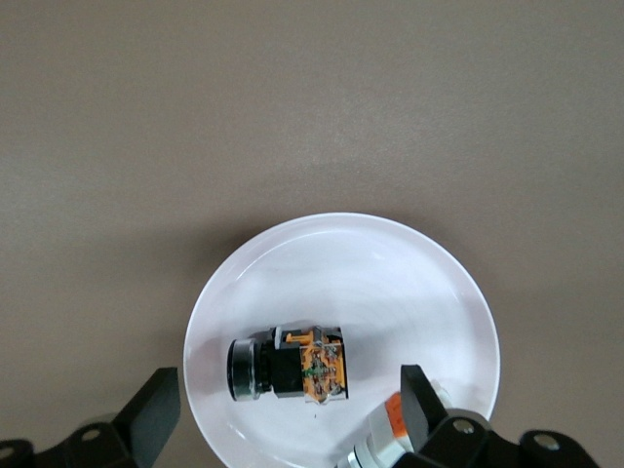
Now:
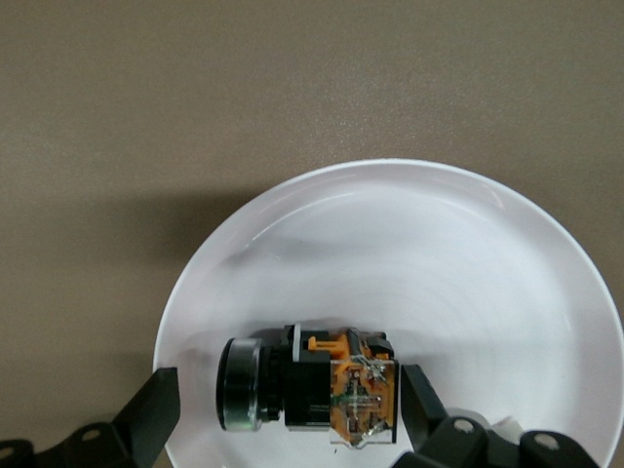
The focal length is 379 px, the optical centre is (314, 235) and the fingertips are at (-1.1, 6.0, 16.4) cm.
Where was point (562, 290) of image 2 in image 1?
[456, 288]
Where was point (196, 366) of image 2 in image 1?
[212, 360]
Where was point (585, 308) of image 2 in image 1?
[472, 300]
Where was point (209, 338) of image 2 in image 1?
[219, 340]
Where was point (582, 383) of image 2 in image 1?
[478, 350]
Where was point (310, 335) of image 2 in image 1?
[288, 333]
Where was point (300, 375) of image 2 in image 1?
[281, 359]
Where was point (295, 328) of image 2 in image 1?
[277, 329]
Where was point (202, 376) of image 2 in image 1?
[216, 367]
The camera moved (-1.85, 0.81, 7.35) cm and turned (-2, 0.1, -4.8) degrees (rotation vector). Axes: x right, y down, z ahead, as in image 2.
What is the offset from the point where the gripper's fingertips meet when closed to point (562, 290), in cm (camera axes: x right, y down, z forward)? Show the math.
In image 1: (456, 288)
Lens distortion: small
With the camera's turn undone = (456, 288) rotated by (2, -0.1, 4.8) degrees = (450, 286)
Disparity in x = 450 - 562 = -112 px
Pixels from centre = 450 - 314 = 136 px
Depth = (focal length * move right - pixels from centre * move ahead) / disparity = (379 * (-1.85) - 136 * 7.35) / (-112) = (-701.15 - 999.6) / (-112) = -1700.75 / (-112) = 15.2 cm
Right of the camera: about 10.1 cm
Down from the camera: about 2.2 cm
Offset = (right, down, depth) - fingertips = (10.1, 2.2, 15.2) - (-1.1, 6.0, 16.4) = (11.2, -3.8, -1.2) cm
Between the fingers? no
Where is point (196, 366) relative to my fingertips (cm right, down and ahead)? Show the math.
In image 1: (212, 360)
Lens distortion: small
With the camera's turn undone = (212, 360) rotated by (2, -0.1, 4.8) degrees = (203, 337)
Disparity in y = 337 - 366 = -29 px
Pixels from centre = 337 - 235 = 102 px
Depth = (focal length * move down - pixels from centre * move ahead) / disparity = (379 * 0.81 - 102 * 7.35) / (-29) = (306.99 - 749.7) / (-29) = -442.71 / (-29) = 15.3 cm
Right of the camera = (x - centre x) * depth / focal length = (196 - 314) * 15.3 / 379 = -4.8 cm
Down from the camera = (y - centre y) * depth / focal length = (366 - 235) * 15.3 / 379 = 5.3 cm
Offset = (right, down, depth) - fingertips = (-4.8, 5.3, 15.3) - (-1.1, 6.0, 16.4) = (-3.7, -0.7, -1.1) cm
Between the fingers? maybe
